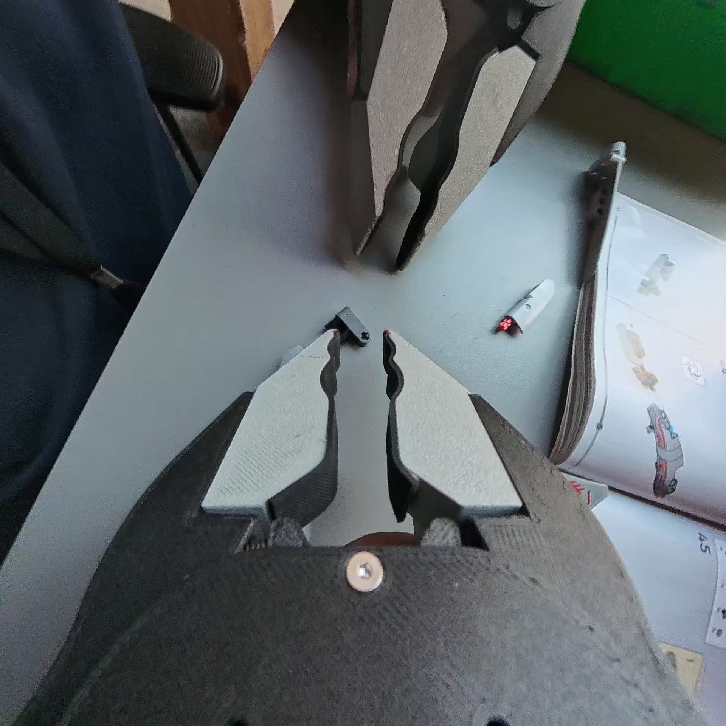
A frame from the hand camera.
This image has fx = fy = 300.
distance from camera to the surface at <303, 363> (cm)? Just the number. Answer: 10.9
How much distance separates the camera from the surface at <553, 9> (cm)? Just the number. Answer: 12.3
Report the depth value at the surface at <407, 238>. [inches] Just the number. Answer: 6.6
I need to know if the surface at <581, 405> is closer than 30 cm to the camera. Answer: yep
